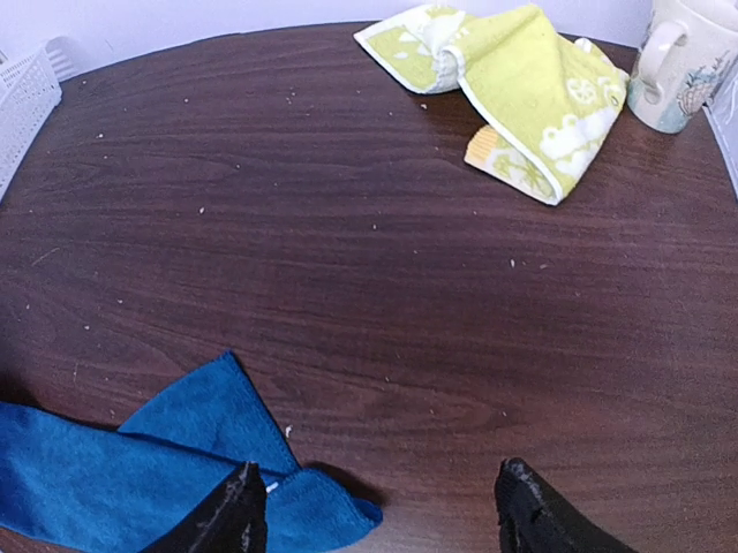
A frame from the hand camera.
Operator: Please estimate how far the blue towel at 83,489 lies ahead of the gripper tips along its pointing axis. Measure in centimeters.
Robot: Roughly 7.5 centimeters ahead of the tips.
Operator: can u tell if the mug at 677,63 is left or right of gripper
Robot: Right, as far as I can tell.
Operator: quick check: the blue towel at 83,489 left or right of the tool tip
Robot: I'd say left.
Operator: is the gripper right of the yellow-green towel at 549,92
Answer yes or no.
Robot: no
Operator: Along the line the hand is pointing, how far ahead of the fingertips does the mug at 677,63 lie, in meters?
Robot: Close to 0.218 meters.
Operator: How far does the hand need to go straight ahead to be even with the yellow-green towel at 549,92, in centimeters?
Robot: It's 25.9 centimeters.
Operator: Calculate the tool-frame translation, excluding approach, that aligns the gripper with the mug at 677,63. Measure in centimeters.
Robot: Shift 25.4 centimeters to the right and 15.9 centimeters up.
